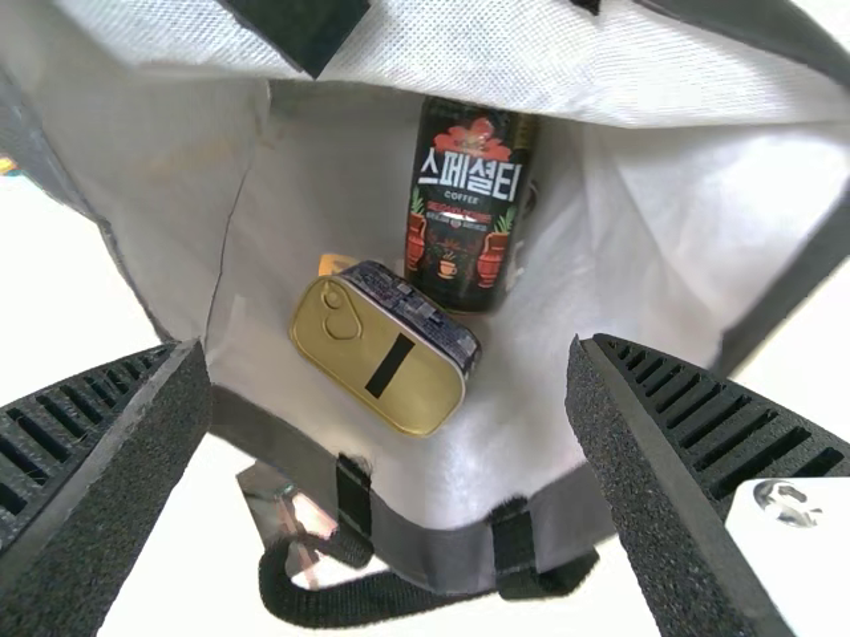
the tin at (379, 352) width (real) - 0.070 metres.
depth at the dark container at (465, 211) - 0.290 metres.
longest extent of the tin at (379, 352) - 0.101 metres.
